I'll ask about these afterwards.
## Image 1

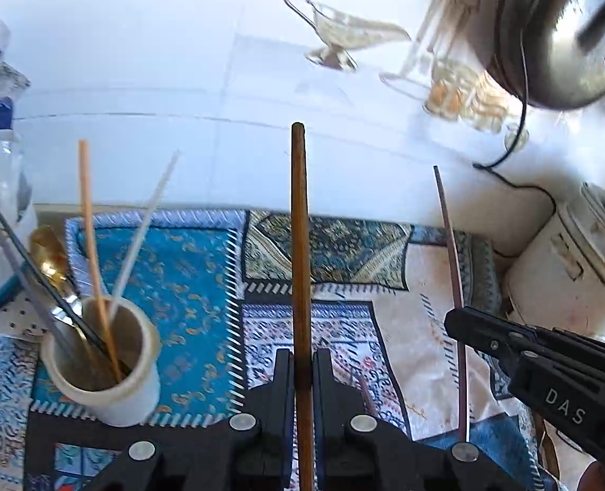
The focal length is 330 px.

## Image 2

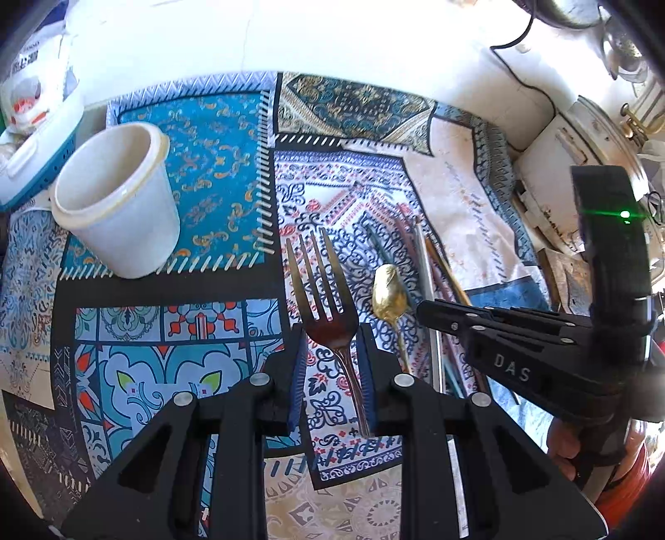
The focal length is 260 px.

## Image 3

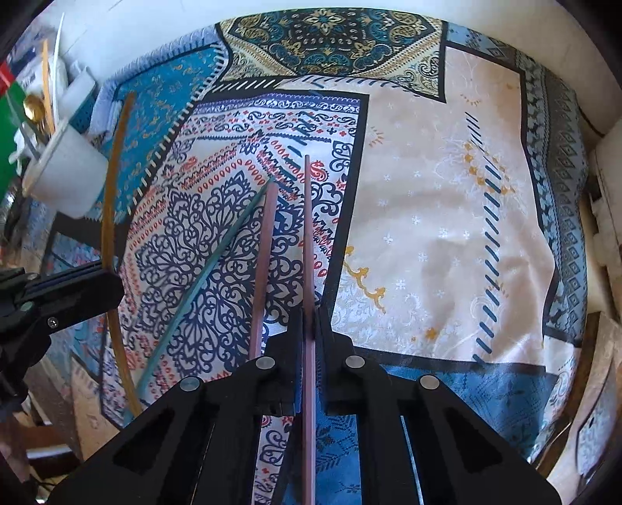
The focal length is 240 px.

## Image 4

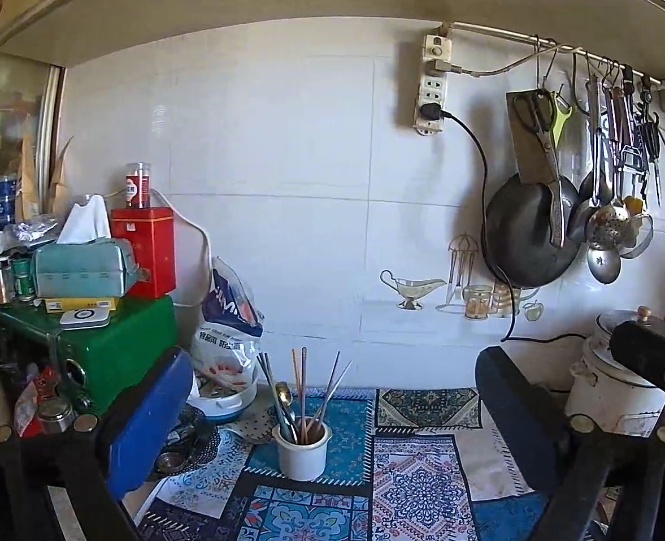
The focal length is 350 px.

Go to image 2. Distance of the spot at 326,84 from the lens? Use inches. Its depth is about 10.6 inches.
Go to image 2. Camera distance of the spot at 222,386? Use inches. I'd estimate 6.0 inches.
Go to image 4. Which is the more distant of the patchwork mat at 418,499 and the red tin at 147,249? Probably the red tin.
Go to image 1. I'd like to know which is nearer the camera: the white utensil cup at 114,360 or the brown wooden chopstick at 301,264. The brown wooden chopstick is nearer.
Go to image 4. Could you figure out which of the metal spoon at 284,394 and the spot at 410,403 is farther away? The spot at 410,403 is more distant.
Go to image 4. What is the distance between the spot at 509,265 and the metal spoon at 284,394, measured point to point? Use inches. It comes to 18.4 inches.
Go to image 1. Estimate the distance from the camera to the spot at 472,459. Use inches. It's 2.2 inches away.
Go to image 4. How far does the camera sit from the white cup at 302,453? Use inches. The white cup at 302,453 sits about 19.8 inches away.
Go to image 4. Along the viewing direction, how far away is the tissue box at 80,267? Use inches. The camera is 20.5 inches from the tissue box at 80,267.
